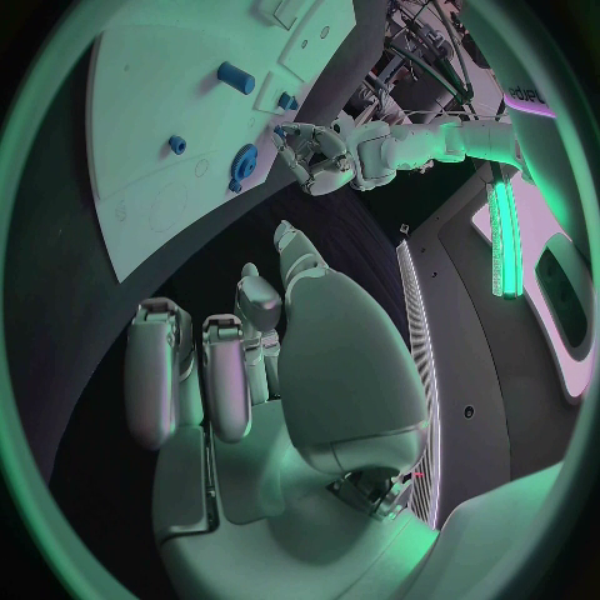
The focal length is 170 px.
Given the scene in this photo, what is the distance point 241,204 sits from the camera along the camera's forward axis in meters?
0.410

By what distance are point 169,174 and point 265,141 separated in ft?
0.708

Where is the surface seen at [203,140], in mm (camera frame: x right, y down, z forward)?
(-111, -154, 151)

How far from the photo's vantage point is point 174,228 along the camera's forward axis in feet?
0.677

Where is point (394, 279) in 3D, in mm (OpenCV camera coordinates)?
(1506, -240, 2285)

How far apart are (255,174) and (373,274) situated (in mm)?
1751

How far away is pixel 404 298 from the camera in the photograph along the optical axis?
7.832ft

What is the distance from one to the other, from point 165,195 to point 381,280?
7.057ft

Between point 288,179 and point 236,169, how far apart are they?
468mm

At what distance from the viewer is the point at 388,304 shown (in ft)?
5.963

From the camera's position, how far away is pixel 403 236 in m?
2.978

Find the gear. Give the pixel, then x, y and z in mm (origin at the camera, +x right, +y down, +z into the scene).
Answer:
(244, 164), at (-89, -189, 251)

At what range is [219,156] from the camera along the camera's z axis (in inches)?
7.84

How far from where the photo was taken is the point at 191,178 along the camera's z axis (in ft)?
0.583

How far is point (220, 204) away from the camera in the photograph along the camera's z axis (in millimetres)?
293

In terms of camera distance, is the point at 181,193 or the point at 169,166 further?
the point at 181,193

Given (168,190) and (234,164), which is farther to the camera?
(234,164)

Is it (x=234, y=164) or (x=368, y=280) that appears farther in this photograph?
(x=368, y=280)
